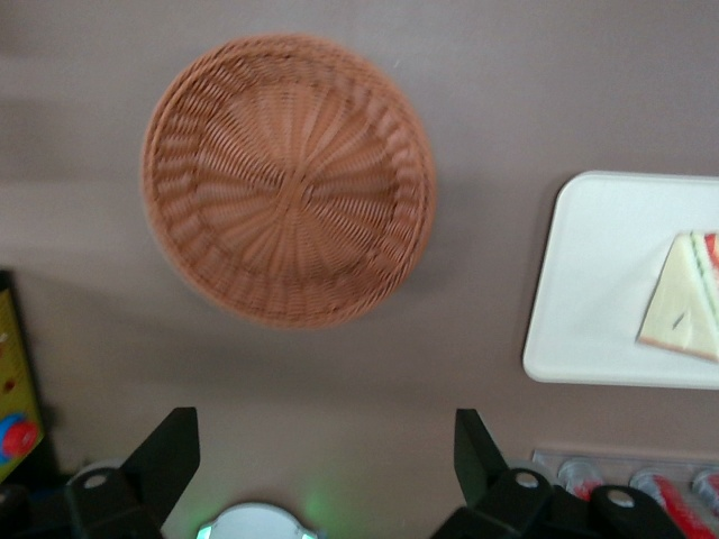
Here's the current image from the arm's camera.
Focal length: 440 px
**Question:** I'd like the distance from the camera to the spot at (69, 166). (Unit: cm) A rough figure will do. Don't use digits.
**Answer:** forty-eight centimetres

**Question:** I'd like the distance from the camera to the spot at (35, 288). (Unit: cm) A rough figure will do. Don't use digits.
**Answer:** fifty-four centimetres

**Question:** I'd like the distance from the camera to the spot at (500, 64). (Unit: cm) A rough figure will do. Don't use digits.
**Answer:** forty-three centimetres

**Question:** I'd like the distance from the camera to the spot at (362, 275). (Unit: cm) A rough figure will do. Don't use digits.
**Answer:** forty-nine centimetres

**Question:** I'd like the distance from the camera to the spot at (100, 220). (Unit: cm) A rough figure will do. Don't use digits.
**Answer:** fifty centimetres

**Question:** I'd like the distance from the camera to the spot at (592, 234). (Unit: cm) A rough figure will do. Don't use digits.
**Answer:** fifty centimetres

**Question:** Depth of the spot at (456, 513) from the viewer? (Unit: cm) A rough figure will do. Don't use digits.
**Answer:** nine centimetres

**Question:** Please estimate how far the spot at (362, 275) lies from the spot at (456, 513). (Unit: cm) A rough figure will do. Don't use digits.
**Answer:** forty-one centimetres

